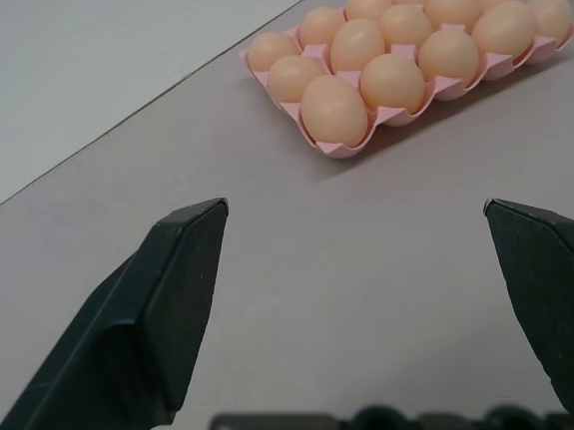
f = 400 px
required jaw opening for the egg located at (333, 111): 41 millimetres.
